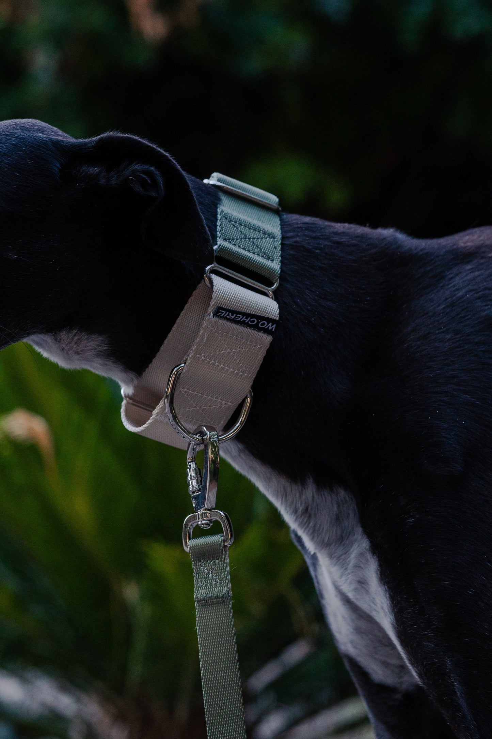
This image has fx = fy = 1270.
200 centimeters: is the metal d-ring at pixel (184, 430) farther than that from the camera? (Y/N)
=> N.
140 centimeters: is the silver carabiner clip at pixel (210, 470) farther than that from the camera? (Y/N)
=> N.
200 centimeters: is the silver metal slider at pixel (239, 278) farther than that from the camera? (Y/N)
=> N.
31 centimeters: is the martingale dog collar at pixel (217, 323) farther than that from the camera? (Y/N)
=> Y.
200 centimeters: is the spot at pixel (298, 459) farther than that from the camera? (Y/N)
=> N.
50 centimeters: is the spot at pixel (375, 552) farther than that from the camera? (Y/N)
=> Y.
